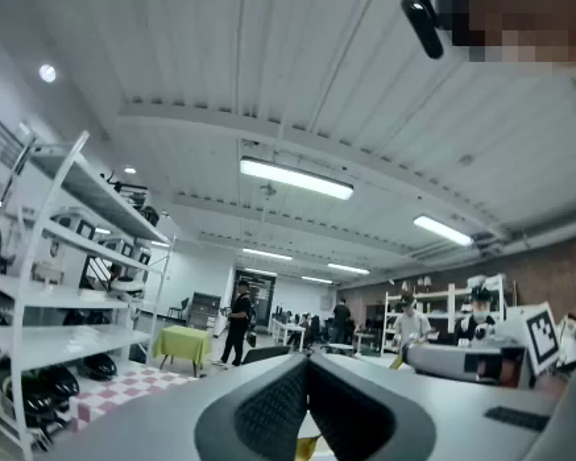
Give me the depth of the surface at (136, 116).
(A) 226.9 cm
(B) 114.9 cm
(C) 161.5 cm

(C) 161.5 cm

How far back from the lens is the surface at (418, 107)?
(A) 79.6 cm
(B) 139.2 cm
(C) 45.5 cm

(B) 139.2 cm

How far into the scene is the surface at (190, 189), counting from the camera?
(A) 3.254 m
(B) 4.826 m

(A) 3.254 m

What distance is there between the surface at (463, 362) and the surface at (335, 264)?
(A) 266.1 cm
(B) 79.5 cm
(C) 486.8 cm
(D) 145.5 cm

(C) 486.8 cm

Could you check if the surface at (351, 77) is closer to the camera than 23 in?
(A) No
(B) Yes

(A) No

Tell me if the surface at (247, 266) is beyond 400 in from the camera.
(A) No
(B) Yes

(A) No

